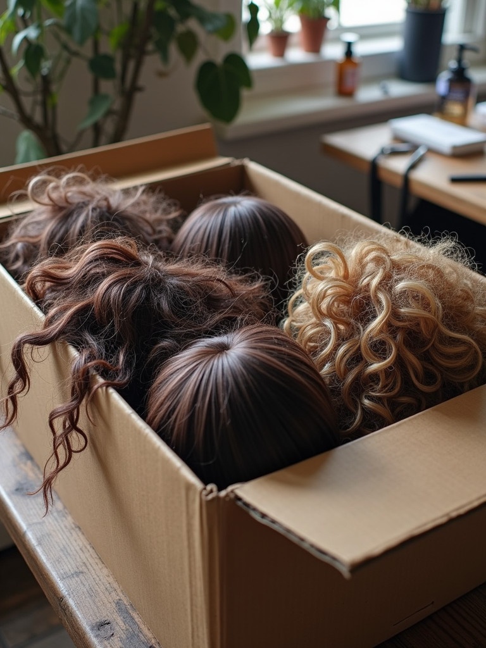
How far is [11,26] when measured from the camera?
111 centimetres

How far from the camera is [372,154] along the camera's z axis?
4.37ft

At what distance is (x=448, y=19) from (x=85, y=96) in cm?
121

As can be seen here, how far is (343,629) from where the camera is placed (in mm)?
533

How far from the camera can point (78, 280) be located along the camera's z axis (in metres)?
0.61

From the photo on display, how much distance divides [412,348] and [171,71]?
3.72 ft

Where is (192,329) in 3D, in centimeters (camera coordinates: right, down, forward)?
(-4, 0, 59)

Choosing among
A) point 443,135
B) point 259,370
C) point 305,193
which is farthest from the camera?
point 443,135

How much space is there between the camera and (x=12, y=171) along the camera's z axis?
89 cm

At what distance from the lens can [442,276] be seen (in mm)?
612

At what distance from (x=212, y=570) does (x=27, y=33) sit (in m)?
0.98

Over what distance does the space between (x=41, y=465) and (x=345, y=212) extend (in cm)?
45

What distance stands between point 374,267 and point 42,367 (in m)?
0.31

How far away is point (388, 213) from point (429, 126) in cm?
65

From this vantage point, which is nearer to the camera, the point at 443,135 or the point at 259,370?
the point at 259,370

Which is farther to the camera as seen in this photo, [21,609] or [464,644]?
[21,609]

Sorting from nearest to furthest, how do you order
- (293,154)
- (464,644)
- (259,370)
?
(259,370)
(464,644)
(293,154)

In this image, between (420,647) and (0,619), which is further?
(0,619)

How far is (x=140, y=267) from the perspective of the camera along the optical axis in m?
0.60

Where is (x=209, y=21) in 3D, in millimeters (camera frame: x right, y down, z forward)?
(-61, -542, 1229)

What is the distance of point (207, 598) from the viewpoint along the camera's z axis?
44 cm

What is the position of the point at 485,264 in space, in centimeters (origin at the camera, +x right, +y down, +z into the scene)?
(47, -11, 132)

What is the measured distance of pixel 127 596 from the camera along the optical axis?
614 mm
